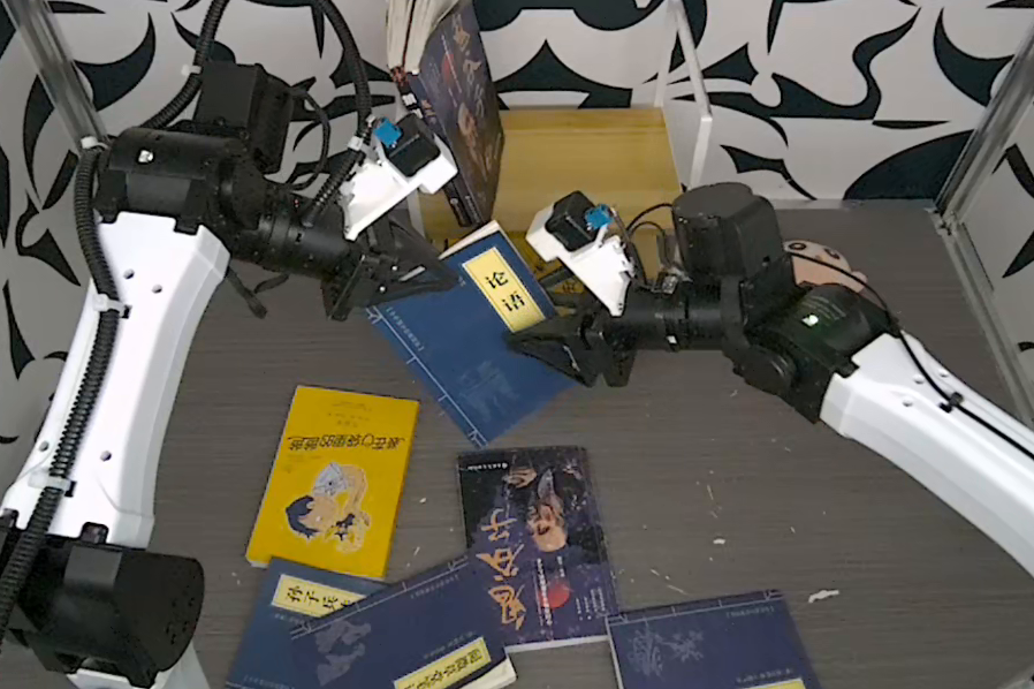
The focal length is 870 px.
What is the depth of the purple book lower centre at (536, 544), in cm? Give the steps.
Real size ≈ 14.0 cm
Edge pixels: (471, 555), (602, 532)
Size in the image = sqrt((602 - 471)^2 + (555 - 532)^2) = 133 px
Depth = focal length * real size / size in the image = 870 * 14.0 / 133 = 91.6 cm
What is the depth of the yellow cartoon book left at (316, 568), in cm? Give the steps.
Real size ≈ 15.1 cm
Edge pixels: (243, 557), (388, 580)
Size in the image = sqrt((388 - 243)^2 + (580 - 557)^2) = 147 px
Depth = focal length * real size / size in the image = 870 * 15.1 / 147 = 89.4 cm
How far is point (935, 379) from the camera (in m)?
0.525
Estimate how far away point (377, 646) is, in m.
0.838
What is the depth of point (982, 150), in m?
1.184
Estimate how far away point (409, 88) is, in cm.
79.3
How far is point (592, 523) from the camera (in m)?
0.924
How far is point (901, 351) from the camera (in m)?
0.542
